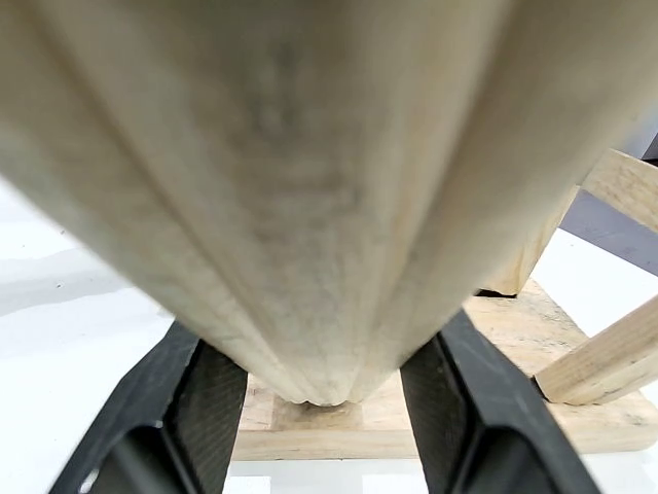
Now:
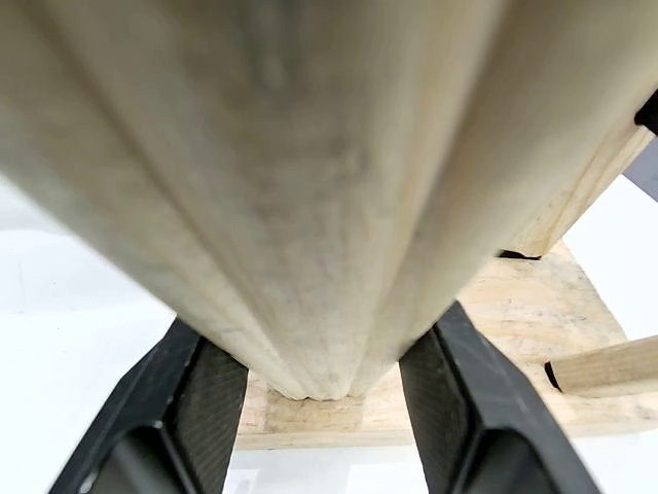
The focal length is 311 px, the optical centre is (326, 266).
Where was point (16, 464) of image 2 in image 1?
out of view
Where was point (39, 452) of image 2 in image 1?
out of view
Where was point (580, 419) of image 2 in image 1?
hidden
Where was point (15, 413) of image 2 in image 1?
out of view
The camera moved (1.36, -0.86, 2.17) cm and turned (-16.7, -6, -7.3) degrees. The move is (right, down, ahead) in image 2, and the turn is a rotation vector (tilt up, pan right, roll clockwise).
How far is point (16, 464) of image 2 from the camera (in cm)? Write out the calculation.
In image 1: out of view, so can't triangulate
Estimated depth ≈ 12.6 cm
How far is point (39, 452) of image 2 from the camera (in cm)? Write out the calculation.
In image 1: out of view, so can't triangulate
Estimated depth ≈ 13.3 cm
